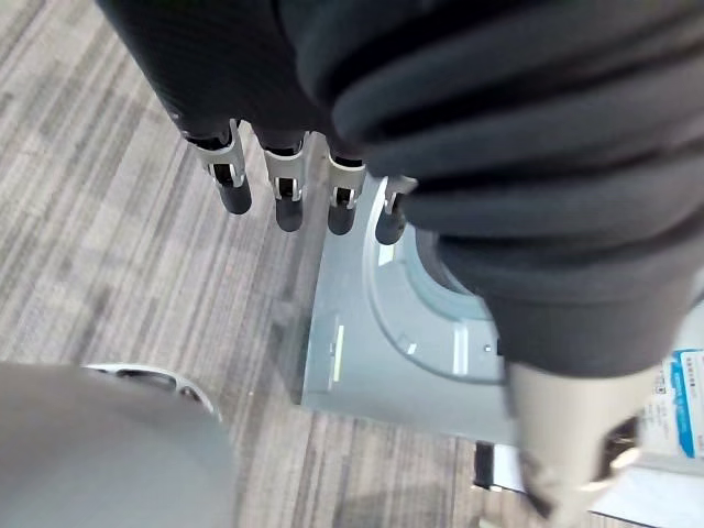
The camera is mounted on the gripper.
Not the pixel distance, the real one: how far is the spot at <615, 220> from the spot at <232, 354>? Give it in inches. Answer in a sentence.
The 3D distance between the spot at <615, 220> and the spot at <232, 354> comes to 25.6 in.
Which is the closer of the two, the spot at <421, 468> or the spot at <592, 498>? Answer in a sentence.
Between the spot at <592, 498> and the spot at <421, 468>, the nearer to the camera turns out to be the spot at <592, 498>.
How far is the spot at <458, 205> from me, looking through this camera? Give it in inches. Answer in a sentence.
From the look of it, the spot at <458, 205> is 2.5 in from the camera.
